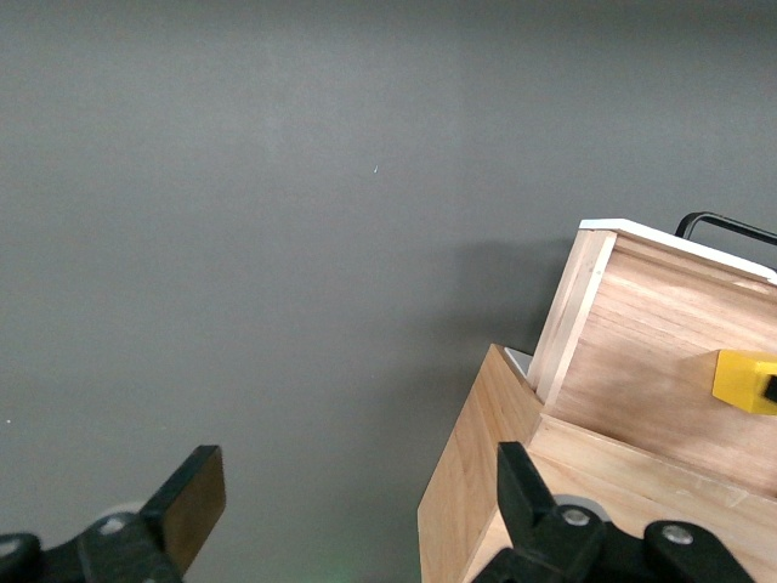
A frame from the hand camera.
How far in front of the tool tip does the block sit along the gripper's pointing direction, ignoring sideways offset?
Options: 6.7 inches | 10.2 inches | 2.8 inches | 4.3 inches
10.2 inches

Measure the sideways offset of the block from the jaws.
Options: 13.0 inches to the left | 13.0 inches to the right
13.0 inches to the right

